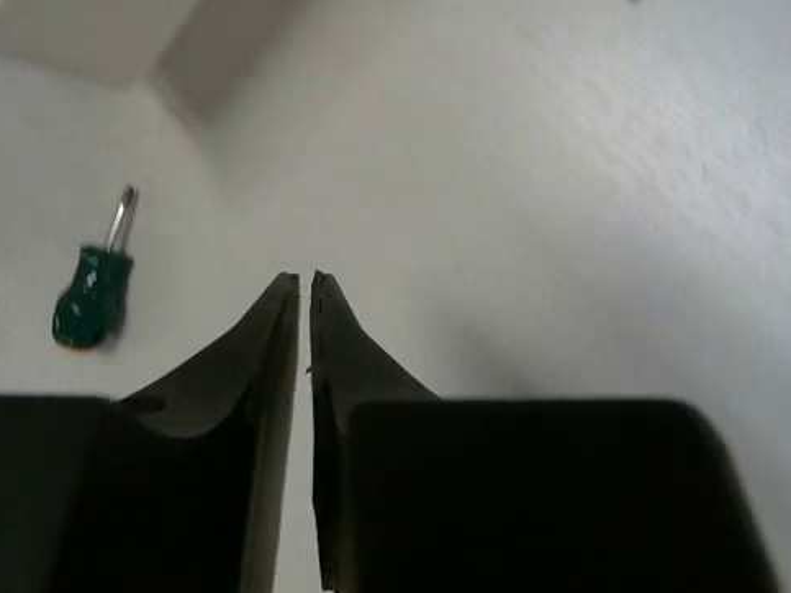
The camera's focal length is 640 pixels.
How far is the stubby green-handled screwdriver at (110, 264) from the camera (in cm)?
36.4
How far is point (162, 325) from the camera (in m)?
0.362
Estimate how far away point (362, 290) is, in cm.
30.2
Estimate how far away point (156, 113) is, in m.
0.375
